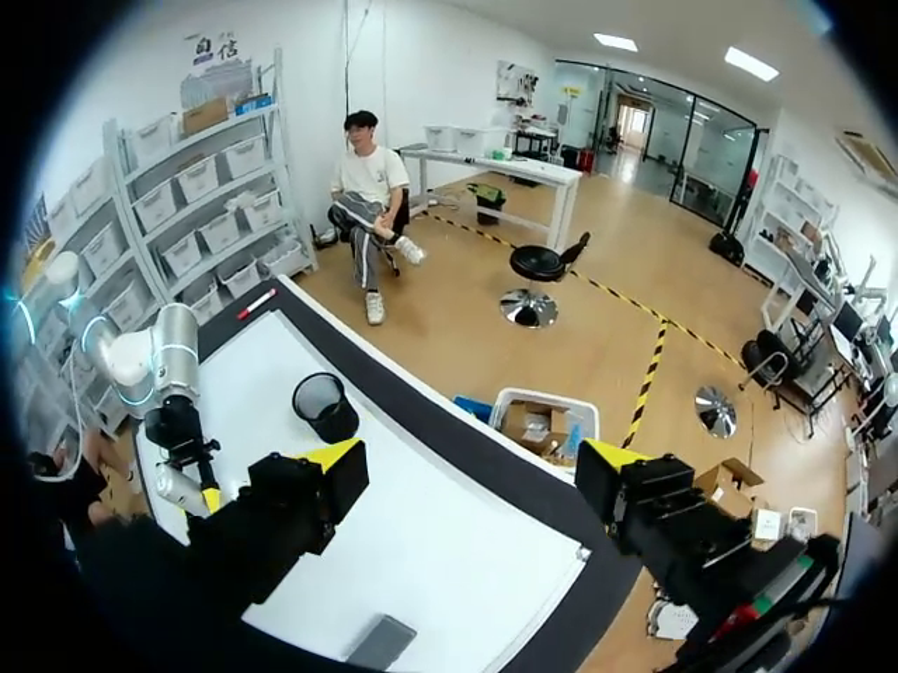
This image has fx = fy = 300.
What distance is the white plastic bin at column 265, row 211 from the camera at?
approx. 150.9cm
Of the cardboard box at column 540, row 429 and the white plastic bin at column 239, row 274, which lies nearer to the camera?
the cardboard box
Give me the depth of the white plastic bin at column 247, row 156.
approx. 118.9cm
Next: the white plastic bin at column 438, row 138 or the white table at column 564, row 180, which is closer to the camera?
the white table
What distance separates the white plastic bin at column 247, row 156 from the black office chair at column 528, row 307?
approx. 208.6cm
